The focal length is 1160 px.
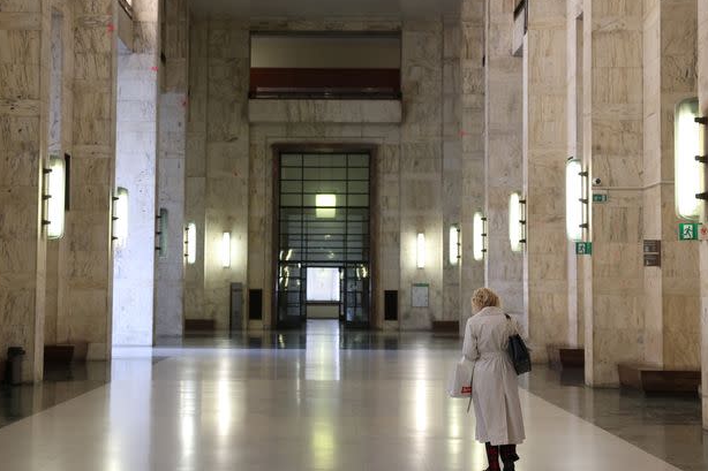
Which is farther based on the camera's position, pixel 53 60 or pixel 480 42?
pixel 480 42

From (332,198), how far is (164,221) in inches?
368

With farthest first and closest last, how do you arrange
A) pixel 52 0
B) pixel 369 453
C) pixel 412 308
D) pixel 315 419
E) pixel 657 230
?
1. pixel 412 308
2. pixel 52 0
3. pixel 657 230
4. pixel 315 419
5. pixel 369 453

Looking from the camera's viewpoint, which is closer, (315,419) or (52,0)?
(315,419)

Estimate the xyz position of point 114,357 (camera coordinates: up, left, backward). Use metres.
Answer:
(-2.31, 4.51, -21.83)

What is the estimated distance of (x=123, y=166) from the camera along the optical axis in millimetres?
25426

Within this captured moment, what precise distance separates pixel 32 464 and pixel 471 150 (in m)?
23.1

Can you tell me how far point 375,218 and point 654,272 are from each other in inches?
840

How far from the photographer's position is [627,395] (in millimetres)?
15285

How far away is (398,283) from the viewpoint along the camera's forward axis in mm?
36251

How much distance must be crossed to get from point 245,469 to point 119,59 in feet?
59.2

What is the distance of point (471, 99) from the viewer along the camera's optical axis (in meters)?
30.5

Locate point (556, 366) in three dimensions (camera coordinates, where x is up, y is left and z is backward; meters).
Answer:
(-2.27, -3.50, -20.22)

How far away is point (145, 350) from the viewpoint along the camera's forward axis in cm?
2387

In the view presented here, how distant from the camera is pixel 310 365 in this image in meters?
20.3

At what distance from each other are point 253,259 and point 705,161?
2533 cm

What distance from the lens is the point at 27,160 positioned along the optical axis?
52.3ft

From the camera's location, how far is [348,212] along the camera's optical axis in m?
38.9

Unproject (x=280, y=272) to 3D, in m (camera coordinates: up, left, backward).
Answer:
(-1.20, 2.38, -37.68)

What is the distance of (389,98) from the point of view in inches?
1430

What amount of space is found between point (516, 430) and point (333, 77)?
32.2 meters

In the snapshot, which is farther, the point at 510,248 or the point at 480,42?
the point at 480,42

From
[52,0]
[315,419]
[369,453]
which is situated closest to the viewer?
[369,453]
